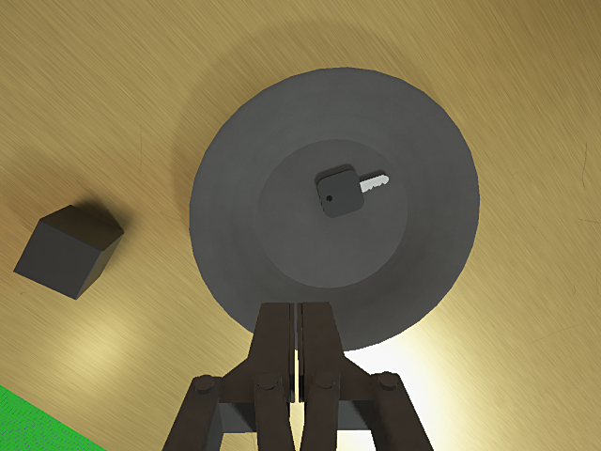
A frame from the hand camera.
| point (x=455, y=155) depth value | 21.6 centimetres |
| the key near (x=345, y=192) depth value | 22.8 centimetres |
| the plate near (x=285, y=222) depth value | 23.2 centimetres |
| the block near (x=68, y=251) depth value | 19.1 centimetres |
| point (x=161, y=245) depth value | 23.1 centimetres |
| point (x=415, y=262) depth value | 24.4 centimetres |
